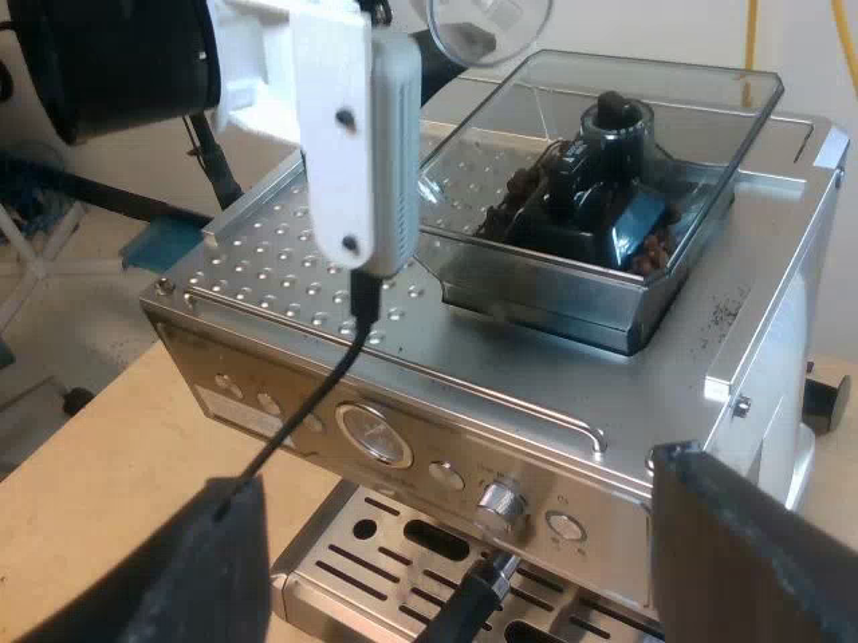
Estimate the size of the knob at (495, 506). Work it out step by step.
True span ~ 2.0 cm
Opposite edges: (480, 499), (519, 518)
Span in pixels = sqrt((519 - 480)**2 + (518 - 499)**2) = 43 px
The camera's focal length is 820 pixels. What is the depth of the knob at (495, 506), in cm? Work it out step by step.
Distance from the camera = focal length * true span / span in pixels = 820 * 2.0 / 43 = 38.1 cm
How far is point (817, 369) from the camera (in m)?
0.746
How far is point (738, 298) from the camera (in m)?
0.369
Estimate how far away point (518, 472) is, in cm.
35.0
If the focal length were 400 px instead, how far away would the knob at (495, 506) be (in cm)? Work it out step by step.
Distance from the camera = focal length * true span / span in pixels = 400 * 2.0 / 43 = 18.6 cm
